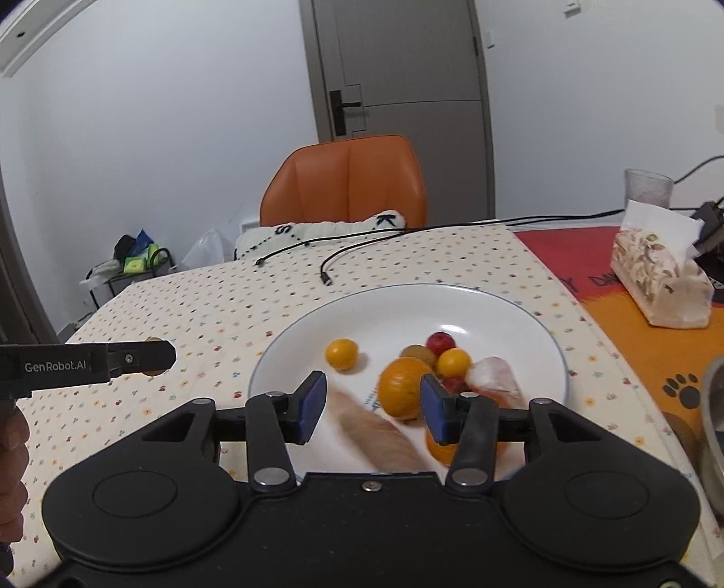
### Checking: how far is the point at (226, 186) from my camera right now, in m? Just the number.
1.62

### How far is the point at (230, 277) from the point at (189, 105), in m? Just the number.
1.54

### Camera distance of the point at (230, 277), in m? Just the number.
0.49

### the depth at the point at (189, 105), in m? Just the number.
1.39

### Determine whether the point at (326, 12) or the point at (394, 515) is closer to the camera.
point at (394, 515)

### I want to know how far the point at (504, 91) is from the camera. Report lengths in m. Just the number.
1.26

